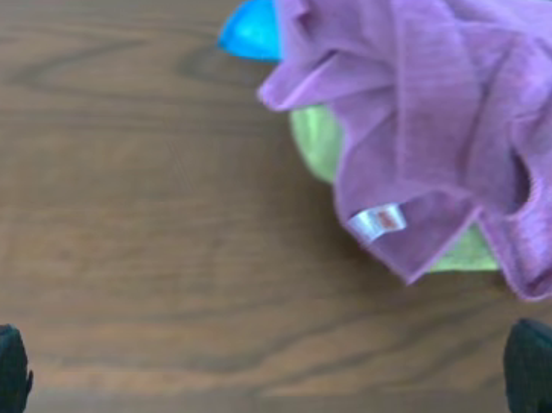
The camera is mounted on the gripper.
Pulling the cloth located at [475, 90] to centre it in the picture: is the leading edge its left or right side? left
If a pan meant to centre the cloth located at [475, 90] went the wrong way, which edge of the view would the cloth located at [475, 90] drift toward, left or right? right
